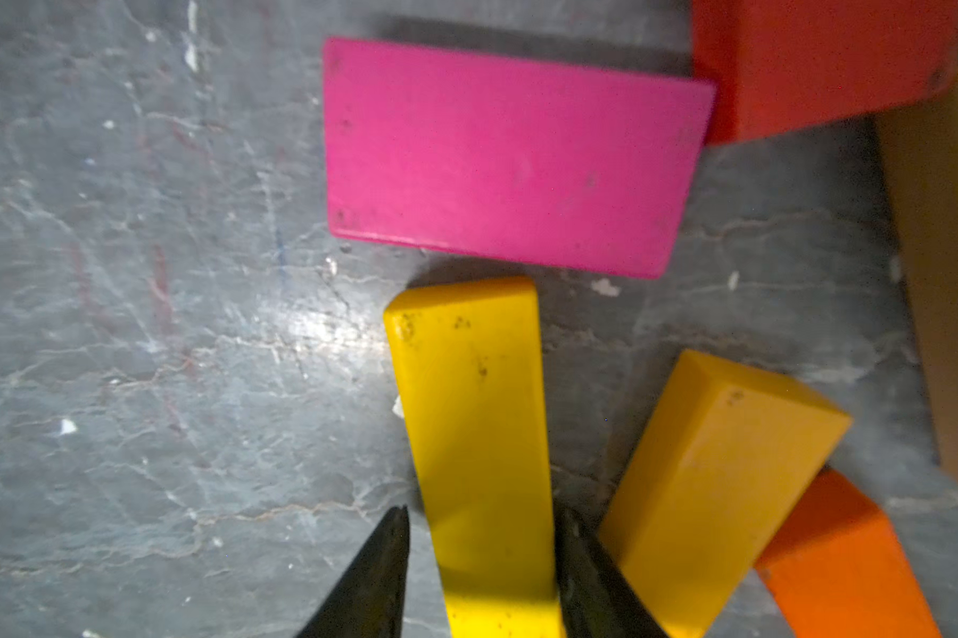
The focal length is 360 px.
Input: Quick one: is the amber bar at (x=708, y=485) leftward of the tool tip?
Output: no
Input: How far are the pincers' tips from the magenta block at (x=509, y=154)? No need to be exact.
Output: That's about 8 centimeters.
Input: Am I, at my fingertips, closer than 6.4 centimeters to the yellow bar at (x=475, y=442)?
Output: yes
